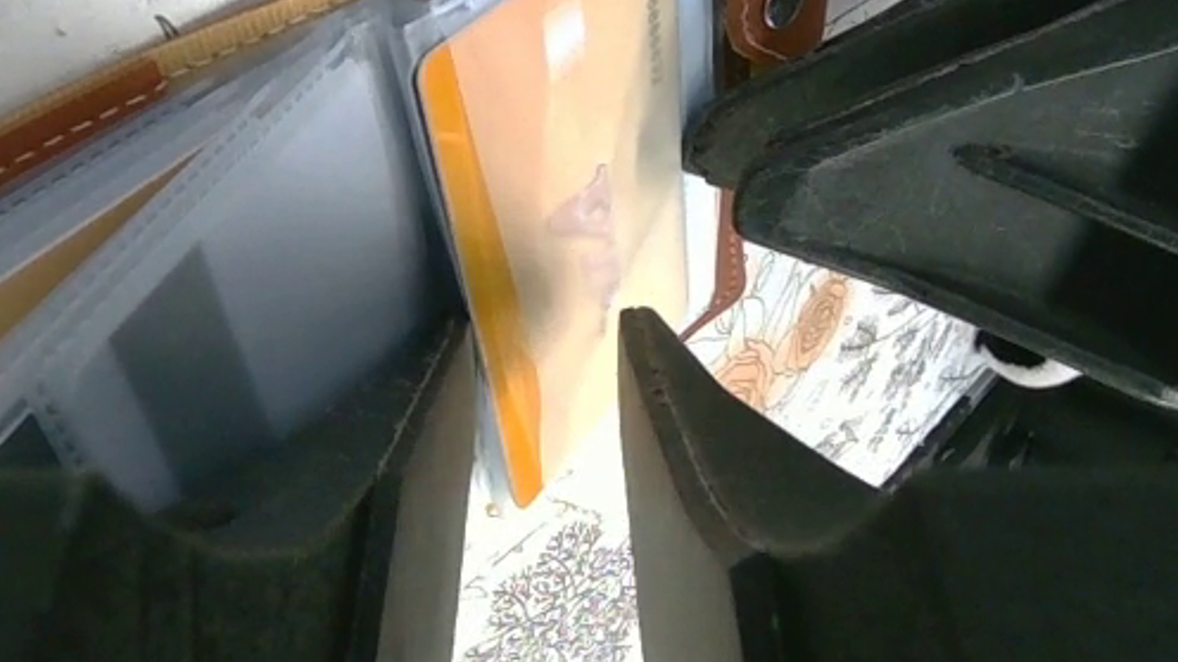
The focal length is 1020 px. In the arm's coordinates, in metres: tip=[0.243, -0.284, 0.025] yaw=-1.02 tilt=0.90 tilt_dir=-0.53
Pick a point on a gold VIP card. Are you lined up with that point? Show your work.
Gold VIP card: pixel (549, 84)
Where the gripper would land if lowered straight down: (542, 312)
Offset right in the image ≈ 0.003 m
Offset up in the image ≈ 0.035 m
Image right, in the arm's axes = (cos(yaw), sin(yaw)) = (cos(-1.02), sin(-1.02)) = (0.523, -0.852)
Image up, in the arm's axes = (-sin(yaw), cos(yaw)) = (0.852, 0.523)
Move = offset right × image right + offset up × image up = 0.003 × (0.523, -0.852) + 0.035 × (0.852, 0.523) = (0.031, 0.016) m
New position = tip + move = (0.243, -0.284) + (0.031, 0.016) = (0.274, -0.268) m
Distance to move = √(0.031² + 0.016²) = 0.035 m
Lined up (within 0.02 m)? 0.035 ≥ 0.02, so no
